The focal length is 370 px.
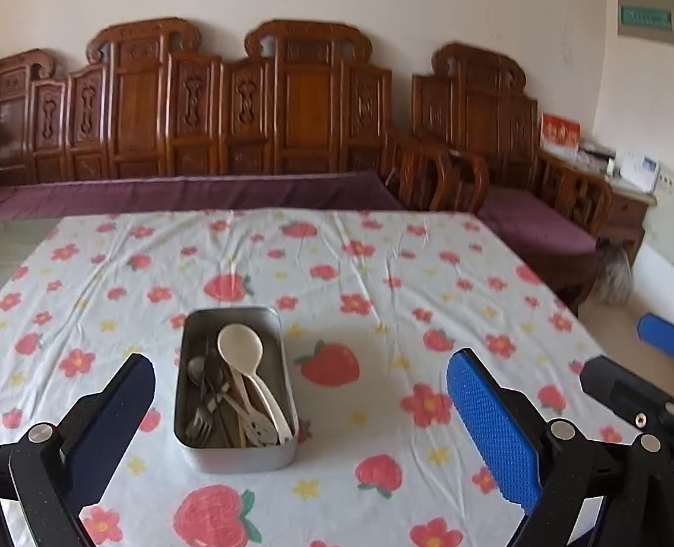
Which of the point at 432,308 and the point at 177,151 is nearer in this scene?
the point at 432,308

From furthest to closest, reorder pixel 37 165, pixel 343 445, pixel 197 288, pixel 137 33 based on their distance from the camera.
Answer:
pixel 37 165 > pixel 137 33 > pixel 197 288 > pixel 343 445

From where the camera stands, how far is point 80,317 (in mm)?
468

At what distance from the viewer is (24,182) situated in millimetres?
1182

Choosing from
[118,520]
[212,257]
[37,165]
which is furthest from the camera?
[37,165]

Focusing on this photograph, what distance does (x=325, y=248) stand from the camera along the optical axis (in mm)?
727

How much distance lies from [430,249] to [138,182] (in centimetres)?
112.2

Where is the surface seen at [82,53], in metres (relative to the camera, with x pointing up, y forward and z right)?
(0.952, 1.079, -1.082)

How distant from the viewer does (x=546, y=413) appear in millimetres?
417

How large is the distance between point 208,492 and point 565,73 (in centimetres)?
222.4

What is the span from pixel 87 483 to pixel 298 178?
54.26 inches

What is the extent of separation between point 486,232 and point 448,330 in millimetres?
434

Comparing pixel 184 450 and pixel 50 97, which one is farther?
pixel 50 97

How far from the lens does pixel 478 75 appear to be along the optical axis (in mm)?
1412

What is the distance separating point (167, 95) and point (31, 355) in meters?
1.210

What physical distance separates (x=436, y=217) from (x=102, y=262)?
0.789m

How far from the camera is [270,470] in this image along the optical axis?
0.330 metres

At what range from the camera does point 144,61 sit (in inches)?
45.21

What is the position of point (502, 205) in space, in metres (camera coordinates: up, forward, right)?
(0.258, 1.327, 0.658)

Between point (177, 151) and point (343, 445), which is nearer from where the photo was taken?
point (343, 445)

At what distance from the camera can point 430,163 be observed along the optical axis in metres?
1.112

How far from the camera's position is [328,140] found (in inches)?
55.68

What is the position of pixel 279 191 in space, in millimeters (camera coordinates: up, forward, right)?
(288, 1250, -200)
